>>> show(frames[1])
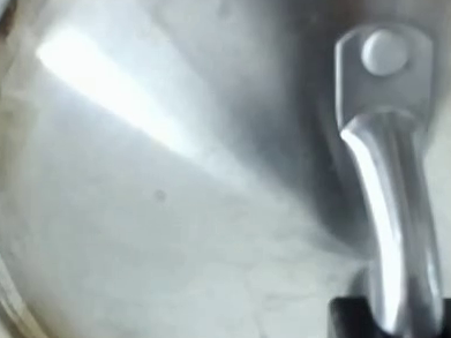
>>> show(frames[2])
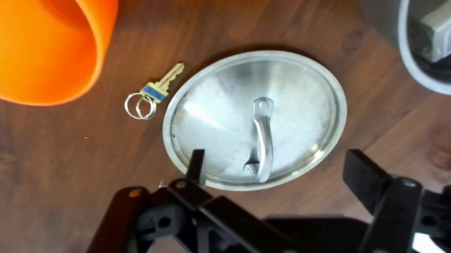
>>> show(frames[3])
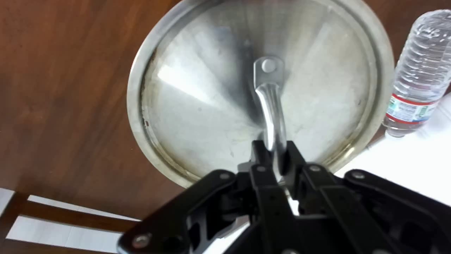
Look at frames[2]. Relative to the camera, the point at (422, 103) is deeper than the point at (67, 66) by 12 centimetres.
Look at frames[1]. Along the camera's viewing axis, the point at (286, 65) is 16 centimetres out.
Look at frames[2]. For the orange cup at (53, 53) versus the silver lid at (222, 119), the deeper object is the silver lid.
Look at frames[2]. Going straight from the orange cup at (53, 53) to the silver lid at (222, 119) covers 15 centimetres.
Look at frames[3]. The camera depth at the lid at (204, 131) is 20 centimetres.
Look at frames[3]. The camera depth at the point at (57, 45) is 32 centimetres.
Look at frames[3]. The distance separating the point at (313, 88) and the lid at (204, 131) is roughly 8 centimetres.
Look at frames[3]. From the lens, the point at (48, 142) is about 43 centimetres away.
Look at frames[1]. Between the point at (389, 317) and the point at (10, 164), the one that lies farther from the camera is the point at (10, 164).
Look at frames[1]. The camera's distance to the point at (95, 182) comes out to 18 centimetres.
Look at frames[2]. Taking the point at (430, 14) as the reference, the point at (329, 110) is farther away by 11 centimetres.
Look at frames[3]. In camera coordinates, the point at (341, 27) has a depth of 16 centimetres.
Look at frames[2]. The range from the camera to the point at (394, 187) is 11 centimetres.
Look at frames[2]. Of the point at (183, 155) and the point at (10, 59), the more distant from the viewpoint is the point at (183, 155).
